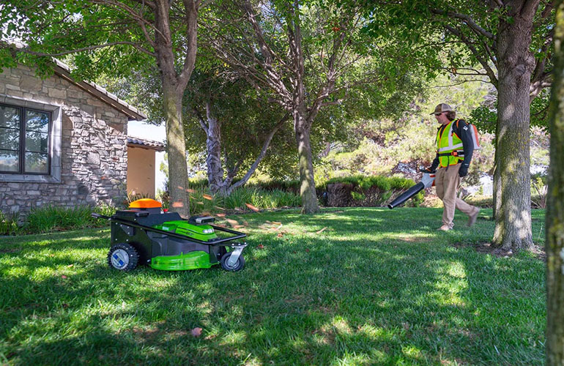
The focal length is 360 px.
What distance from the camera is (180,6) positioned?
390 inches

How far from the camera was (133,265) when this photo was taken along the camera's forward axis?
12.0ft

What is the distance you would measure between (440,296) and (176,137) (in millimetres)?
4723

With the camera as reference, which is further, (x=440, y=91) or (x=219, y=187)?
(x=440, y=91)

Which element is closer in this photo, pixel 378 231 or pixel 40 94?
pixel 378 231

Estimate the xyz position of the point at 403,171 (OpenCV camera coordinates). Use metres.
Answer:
(9.19, -0.86, 26.81)

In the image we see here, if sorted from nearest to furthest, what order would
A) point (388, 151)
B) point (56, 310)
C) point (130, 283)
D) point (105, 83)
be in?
point (56, 310)
point (130, 283)
point (105, 83)
point (388, 151)

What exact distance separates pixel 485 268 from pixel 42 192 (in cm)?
998

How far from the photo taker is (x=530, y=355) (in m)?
2.02

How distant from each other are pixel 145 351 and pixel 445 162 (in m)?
5.68

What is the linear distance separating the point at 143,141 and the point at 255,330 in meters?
13.8

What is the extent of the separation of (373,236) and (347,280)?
2.67 m

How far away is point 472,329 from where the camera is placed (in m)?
2.37

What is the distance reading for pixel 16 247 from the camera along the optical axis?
17.0 ft

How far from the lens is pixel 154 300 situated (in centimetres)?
285

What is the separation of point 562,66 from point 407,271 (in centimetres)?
305

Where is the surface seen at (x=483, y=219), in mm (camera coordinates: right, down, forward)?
(4855, 890, 8562)

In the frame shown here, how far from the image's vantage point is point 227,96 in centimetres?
1430

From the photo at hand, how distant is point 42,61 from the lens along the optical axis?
727 centimetres

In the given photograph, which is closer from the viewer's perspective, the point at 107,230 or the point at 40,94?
the point at 107,230

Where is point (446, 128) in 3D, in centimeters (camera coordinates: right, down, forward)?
(282, -94, 611)

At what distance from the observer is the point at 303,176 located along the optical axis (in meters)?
11.0

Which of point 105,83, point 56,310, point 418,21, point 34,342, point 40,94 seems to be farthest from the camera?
point 105,83
